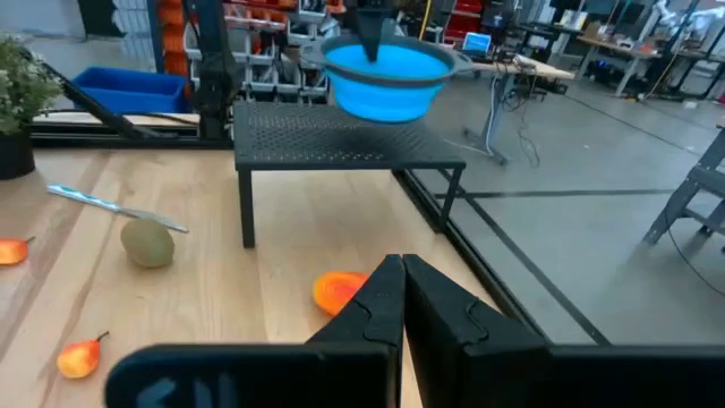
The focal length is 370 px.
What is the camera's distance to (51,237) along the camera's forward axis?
464 mm

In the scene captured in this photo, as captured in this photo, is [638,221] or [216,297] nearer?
[216,297]

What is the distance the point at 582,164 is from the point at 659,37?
2.969m

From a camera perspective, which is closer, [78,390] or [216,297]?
[78,390]

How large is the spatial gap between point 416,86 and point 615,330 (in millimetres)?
1781

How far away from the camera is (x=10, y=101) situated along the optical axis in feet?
1.579

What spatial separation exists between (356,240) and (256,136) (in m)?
0.208

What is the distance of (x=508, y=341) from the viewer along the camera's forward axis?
5.8 cm

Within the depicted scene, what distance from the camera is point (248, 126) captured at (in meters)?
0.516

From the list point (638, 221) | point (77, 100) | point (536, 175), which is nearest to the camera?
point (77, 100)

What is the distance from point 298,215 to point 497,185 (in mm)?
2389

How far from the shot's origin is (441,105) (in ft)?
13.474

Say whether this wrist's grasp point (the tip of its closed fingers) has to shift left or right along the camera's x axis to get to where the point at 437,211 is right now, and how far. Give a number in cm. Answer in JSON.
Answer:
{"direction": "right", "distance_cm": 11.6}

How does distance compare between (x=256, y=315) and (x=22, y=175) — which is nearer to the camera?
(x=256, y=315)

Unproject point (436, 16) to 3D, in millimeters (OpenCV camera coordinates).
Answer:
(761, -1976, 3786)

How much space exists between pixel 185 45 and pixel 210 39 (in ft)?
5.730

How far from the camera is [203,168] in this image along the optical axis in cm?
66.2

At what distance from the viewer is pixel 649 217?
2.645m

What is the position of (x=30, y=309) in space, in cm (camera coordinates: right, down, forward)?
(-34.6, 10.7, 37.6)

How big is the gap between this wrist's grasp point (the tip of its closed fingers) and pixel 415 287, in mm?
25

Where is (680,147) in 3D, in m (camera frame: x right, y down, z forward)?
(3.505, -0.649, 4.008)

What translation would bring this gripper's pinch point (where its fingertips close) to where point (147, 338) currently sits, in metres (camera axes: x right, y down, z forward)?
(-0.232, 0.117, 0.263)

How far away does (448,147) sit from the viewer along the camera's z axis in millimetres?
559

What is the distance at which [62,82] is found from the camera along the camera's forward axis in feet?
1.855

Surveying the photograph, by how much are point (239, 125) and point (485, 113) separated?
4.006 metres

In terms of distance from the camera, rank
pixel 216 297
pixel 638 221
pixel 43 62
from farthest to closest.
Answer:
pixel 638 221 → pixel 43 62 → pixel 216 297

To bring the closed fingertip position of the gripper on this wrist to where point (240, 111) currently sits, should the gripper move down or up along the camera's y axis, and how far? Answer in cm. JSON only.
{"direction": "up", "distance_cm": 16.3}
